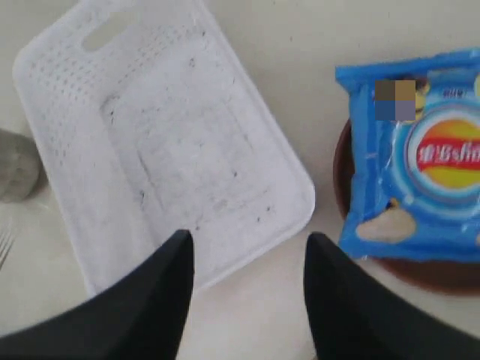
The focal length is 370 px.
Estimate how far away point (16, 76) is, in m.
0.294
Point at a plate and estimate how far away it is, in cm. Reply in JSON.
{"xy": [420, 274], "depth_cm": 24.5}
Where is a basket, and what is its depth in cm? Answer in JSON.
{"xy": [164, 149], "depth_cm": 32.9}
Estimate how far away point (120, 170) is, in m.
0.337
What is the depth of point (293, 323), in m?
0.272
